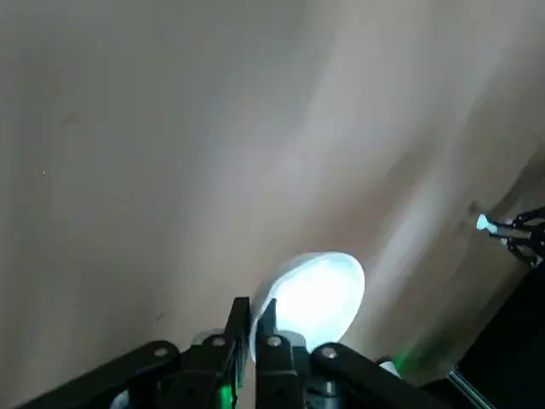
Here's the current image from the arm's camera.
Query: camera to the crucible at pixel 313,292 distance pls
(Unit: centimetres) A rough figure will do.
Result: approximately 15 cm
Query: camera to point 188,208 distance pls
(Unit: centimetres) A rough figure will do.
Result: approximately 38 cm
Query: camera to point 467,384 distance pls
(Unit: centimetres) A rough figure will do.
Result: approximately 132 cm
